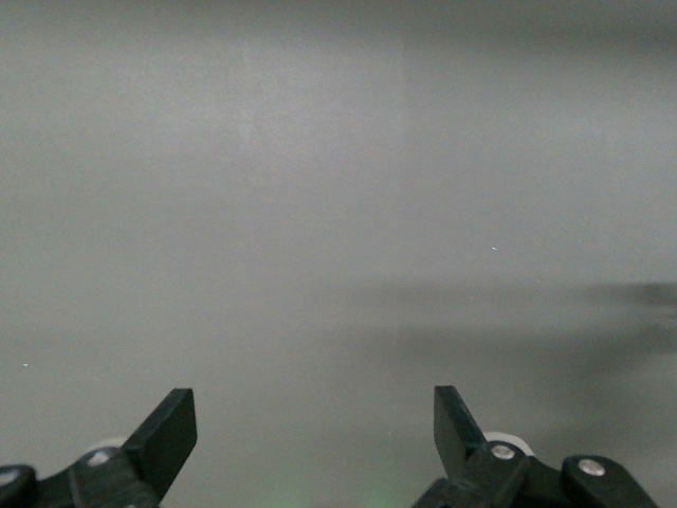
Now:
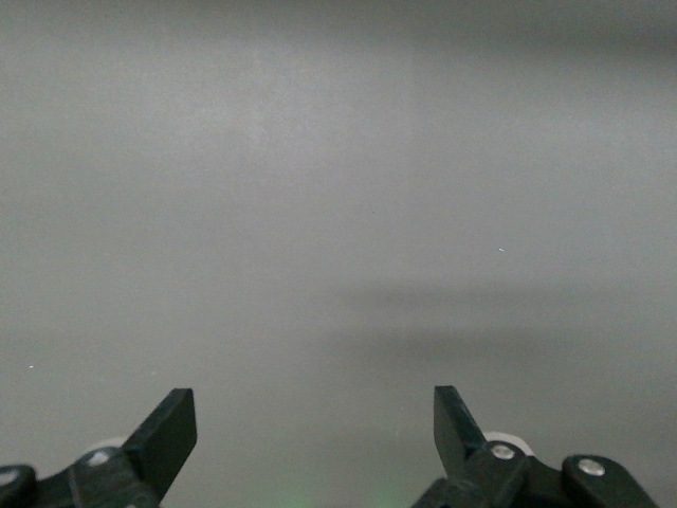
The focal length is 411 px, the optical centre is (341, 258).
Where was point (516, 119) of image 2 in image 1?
[509, 115]
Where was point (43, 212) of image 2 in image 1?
[36, 211]
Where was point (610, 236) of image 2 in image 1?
[605, 234]
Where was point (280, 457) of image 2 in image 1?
[273, 456]
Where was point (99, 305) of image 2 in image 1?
[93, 304]
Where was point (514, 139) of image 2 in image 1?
[507, 136]
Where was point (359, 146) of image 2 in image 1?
[349, 144]
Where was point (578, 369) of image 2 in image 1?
[572, 369]
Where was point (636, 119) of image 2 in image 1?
[631, 115]
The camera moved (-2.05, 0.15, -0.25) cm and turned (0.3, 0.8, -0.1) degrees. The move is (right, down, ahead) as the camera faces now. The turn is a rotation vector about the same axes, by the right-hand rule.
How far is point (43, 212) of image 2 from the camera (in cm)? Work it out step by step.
Same point in image 1: (36, 211)
Lens distortion: small
With the camera's turn undone = (36, 211) rotated by (-0.3, -0.8, 0.1) degrees = (27, 212)
Shift in x = 27 - 43 = -16 px
Pixels from centre = 27 - 341 = -314 px
Depth = (focal length * move right - pixels from centre * move ahead) / shift = (411 * (-2.05) - (-314) * (-0.25)) / (-16) = (-842.55 - 78.5) / (-16) = -921.05 / (-16) = 57.6 cm
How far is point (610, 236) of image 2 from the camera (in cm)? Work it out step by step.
Same point in image 1: (605, 234)
Lens distortion: small
With the camera's turn undone = (605, 234) rotated by (-0.3, -0.8, 0.1) degrees = (597, 237)
Shift in x = 597 - 610 = -13 px
Pixels from centre = 597 - 341 = 256 px
Depth = (focal length * move right - pixels from centre * move ahead) / shift = (411 * (-2.05) - 256 * (-0.25)) / (-13) = (-842.55 - (-64)) / (-13) = -778.55 / (-13) = 59.9 cm
